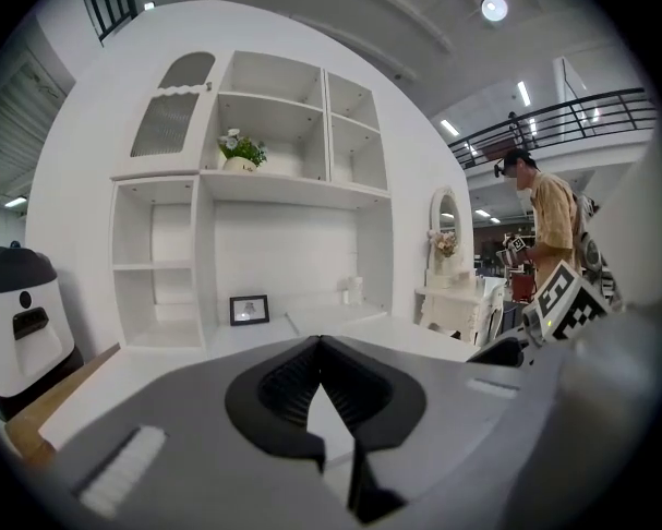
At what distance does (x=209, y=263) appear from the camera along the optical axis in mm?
492

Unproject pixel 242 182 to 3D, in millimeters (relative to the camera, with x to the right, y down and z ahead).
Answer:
(-268, -251, 427)

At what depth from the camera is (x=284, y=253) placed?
2.286 ft

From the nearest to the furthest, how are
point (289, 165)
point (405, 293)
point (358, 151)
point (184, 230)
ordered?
1. point (184, 230)
2. point (289, 165)
3. point (358, 151)
4. point (405, 293)

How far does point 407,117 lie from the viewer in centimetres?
109.1

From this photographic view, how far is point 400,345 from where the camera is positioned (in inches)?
17.79

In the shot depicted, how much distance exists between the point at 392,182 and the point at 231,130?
94.5cm

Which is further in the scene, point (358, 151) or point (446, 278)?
point (446, 278)

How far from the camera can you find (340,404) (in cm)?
7.8

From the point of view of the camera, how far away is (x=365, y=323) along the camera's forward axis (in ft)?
2.024

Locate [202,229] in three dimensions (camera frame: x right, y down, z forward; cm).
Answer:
(-38.2, -10.3, 40.2)

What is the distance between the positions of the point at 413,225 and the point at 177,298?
1410mm

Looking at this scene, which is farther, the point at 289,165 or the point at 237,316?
the point at 289,165

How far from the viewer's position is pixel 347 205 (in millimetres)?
750

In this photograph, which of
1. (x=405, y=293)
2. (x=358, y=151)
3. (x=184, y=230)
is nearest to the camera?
(x=184, y=230)

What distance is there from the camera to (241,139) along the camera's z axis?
15.40 inches

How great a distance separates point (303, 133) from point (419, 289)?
1196 mm

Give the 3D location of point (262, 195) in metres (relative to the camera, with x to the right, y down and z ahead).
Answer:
(-0.259, -0.263, 0.561)

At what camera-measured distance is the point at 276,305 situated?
691 mm

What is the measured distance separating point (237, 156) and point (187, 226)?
340 millimetres

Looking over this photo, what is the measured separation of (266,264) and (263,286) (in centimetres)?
9.5

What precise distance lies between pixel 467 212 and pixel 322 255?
1.989 metres

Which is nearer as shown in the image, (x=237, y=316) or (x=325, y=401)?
(x=325, y=401)
